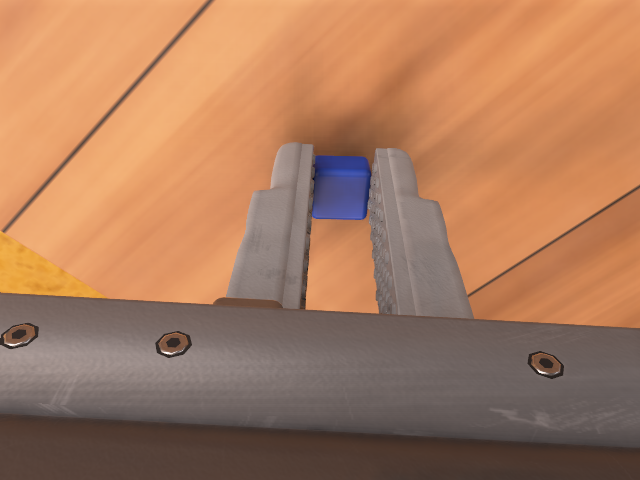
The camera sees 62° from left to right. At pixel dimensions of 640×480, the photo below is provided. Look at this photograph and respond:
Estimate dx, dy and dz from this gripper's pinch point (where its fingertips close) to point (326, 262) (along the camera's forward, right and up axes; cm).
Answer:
(3.4, -0.4, -2.8)

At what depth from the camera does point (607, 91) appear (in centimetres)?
16.4

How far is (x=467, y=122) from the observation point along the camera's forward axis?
167mm

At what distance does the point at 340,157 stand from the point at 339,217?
1.9 cm

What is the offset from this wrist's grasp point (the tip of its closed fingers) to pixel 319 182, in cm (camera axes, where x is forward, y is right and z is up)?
(-0.2, -0.7, -0.3)

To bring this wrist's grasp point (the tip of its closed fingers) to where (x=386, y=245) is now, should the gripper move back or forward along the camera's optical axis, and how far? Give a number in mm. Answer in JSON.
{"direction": "back", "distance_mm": 43}

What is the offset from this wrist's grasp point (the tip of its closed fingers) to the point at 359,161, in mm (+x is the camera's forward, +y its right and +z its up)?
(2, 5, 4)

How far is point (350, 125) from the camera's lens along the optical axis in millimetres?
166

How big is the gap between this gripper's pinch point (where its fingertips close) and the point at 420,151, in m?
0.03

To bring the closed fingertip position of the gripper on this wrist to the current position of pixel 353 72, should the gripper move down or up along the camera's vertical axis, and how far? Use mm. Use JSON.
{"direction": "up", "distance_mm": 29}

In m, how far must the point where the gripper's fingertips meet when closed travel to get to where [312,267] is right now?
0.05

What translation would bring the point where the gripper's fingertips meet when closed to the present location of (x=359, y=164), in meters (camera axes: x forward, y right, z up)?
(0.001, 0.005, 0.003)

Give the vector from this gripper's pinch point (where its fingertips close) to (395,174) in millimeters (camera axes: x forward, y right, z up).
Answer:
(-21, 13, -2)

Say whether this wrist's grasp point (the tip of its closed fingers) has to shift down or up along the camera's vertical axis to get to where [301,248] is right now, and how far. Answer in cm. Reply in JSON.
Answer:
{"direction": "down", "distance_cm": 2.2}

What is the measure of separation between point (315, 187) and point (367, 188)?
0.052ft

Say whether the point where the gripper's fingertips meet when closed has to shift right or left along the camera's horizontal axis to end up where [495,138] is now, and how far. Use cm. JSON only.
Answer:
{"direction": "right", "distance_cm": 5.0}

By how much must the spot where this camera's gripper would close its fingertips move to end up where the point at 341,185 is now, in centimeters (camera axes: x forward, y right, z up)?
(-0.1, 0.0, -0.3)

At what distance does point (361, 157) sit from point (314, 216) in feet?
0.08

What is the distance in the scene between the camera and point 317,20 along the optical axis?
148 millimetres

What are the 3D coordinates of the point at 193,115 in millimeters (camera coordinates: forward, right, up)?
(162, -39, 38)
